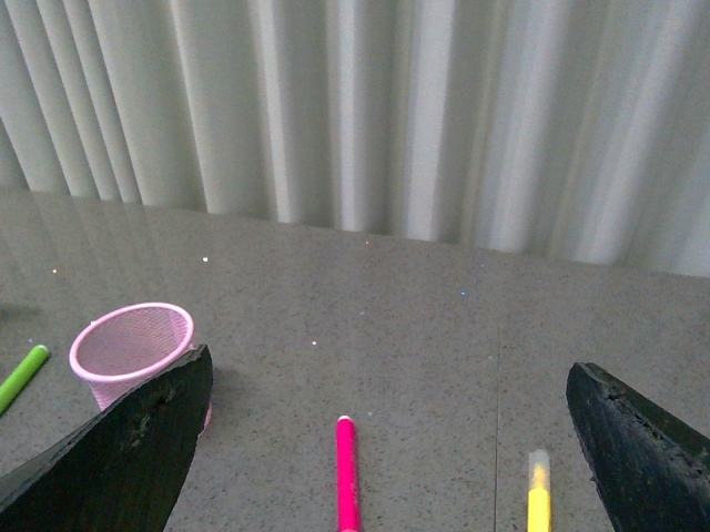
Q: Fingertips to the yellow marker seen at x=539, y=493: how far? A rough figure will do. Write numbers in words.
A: twenty-nine centimetres
